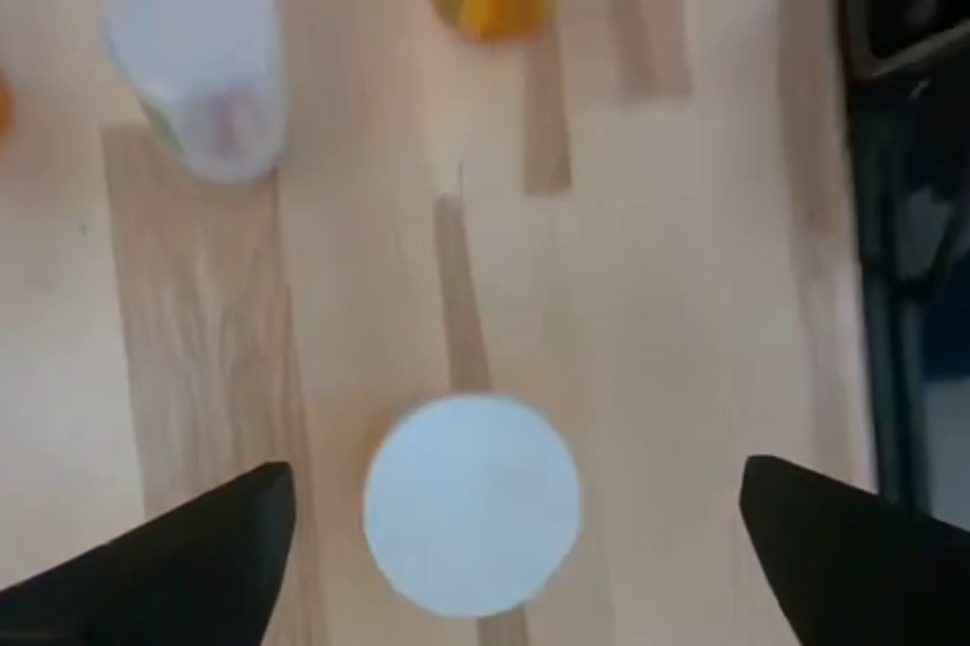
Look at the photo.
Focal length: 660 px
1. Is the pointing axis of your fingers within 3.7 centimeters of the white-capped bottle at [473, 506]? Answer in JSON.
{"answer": true}
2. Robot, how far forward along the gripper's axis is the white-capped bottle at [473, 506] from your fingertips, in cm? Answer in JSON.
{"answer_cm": 1.9}
